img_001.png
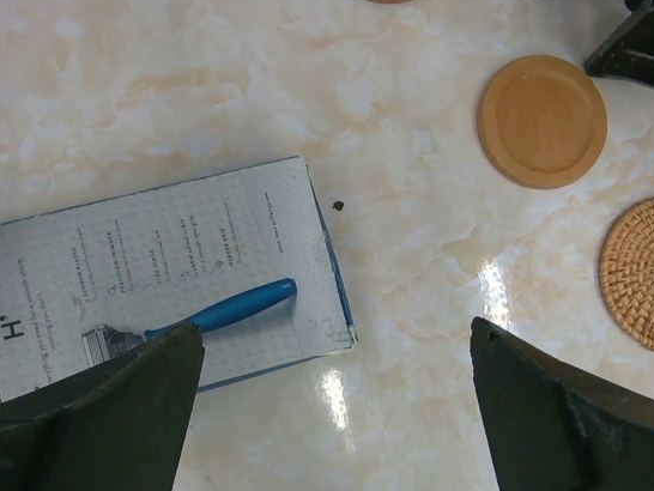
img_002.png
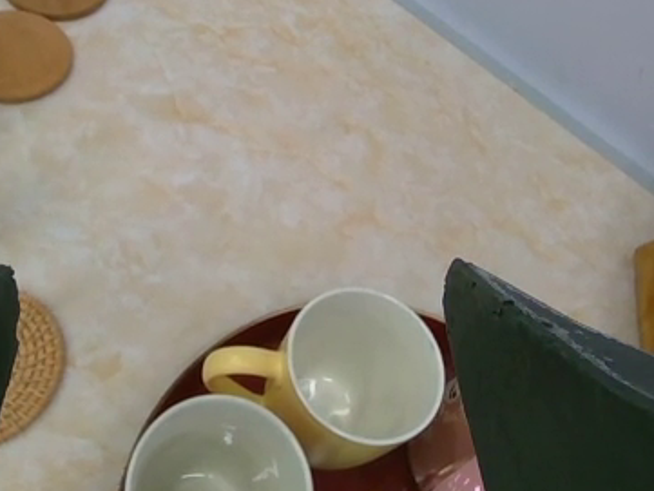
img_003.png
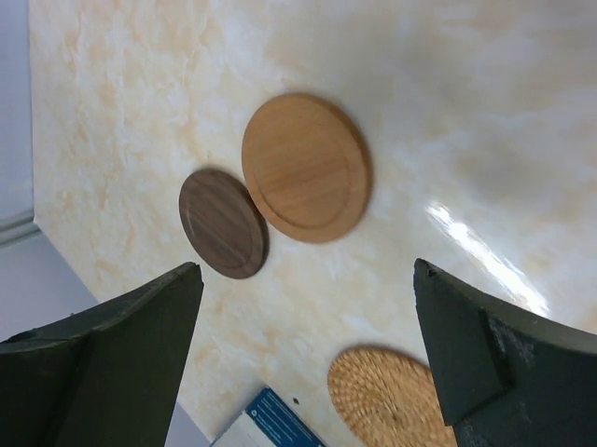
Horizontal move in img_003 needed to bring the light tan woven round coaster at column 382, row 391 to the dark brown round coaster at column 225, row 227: left.
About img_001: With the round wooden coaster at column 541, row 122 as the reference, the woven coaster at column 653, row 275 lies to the right in the picture.
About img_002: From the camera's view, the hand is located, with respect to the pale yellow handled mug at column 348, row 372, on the left.
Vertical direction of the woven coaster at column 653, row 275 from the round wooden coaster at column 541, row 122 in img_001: down
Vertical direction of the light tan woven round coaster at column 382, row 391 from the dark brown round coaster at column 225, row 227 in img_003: down
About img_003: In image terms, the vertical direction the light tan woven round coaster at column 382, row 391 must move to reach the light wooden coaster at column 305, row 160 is up.
